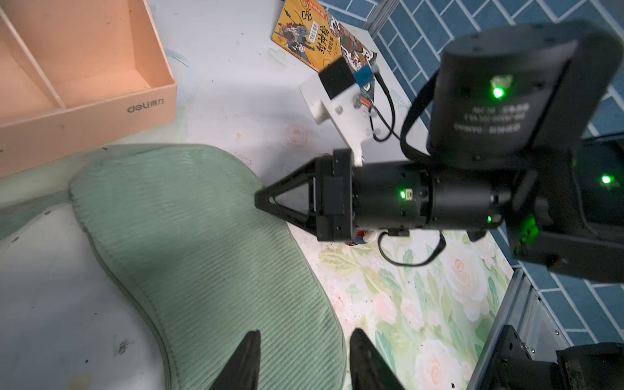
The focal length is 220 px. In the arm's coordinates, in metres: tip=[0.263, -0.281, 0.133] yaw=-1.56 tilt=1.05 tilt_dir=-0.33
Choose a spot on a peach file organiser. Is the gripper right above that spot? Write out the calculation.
Peach file organiser: pixel (84, 84)
Spot straight below the gripper: (240, 330)
Offset right in the picture ≈ -0.161 m
Offset up in the picture ≈ 0.183 m
Picture right, in the arm's axes = (cos(yaw), sin(yaw)) = (cos(-1.56), sin(-1.56)) = (0.011, -1.000)
Picture up, in the arm's axes = (-sin(yaw), cos(yaw)) = (1.000, 0.011)
Move = offset right × picture right + offset up × picture up = -0.161 × (0.011, -1.000) + 0.183 × (1.000, 0.011) = (0.181, 0.163) m
Goal = tip + move = (0.263, -0.281) + (0.181, 0.163) = (0.444, -0.118) m
Distance to move = √(0.181² + 0.163²) = 0.244 m
Lined up (within 0.02 m)? 0.244 ≥ 0.02, so no
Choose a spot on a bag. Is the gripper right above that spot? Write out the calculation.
Bag: pixel (202, 253)
Spot straight below the gripper: (240, 330)
Offset right in the picture ≈ -0.038 m
Offset up in the picture ≈ 0.056 m
Picture right, in the arm's axes = (cos(yaw), sin(yaw)) = (cos(-1.56), sin(-1.56)) = (0.011, -1.000)
Picture up, in the arm's axes = (-sin(yaw), cos(yaw)) = (1.000, 0.011)
Move = offset right × picture right + offset up × picture up = -0.038 × (0.011, -1.000) + 0.056 × (1.000, 0.011) = (0.056, 0.039) m
Goal = tip + move = (0.263, -0.281) + (0.056, 0.039) = (0.319, -0.242) m
Distance to move = √(0.056² + 0.039²) = 0.068 m
Lined up (within 0.02 m)? 0.068 ≥ 0.02, so no
